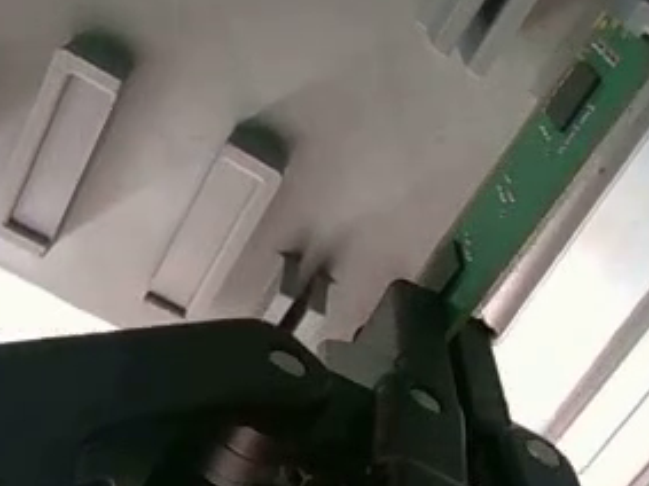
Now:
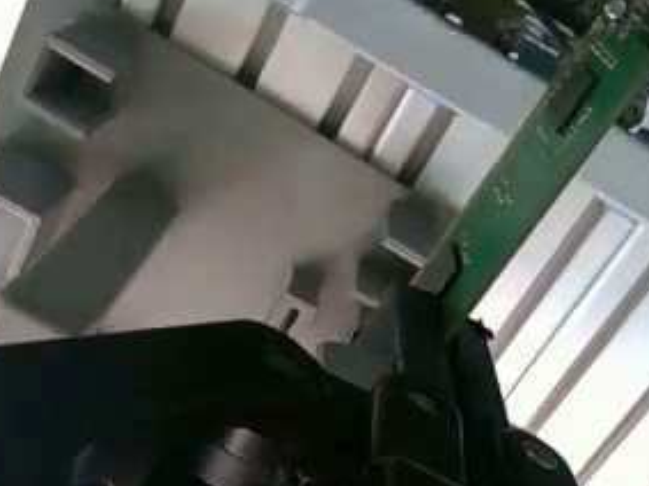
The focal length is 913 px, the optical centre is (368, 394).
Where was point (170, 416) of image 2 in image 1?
on the gripper
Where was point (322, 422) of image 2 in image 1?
on the gripper
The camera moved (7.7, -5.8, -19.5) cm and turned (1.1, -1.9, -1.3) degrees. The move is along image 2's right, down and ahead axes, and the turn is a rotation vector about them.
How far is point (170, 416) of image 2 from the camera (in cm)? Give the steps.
Match in image 1: it moves with the camera, so can't triangulate
Depth by eye ≈ 9.9 cm
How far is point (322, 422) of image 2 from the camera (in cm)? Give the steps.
Match in image 1: it moves with the camera, so can't triangulate
Depth by eye ≈ 12.0 cm
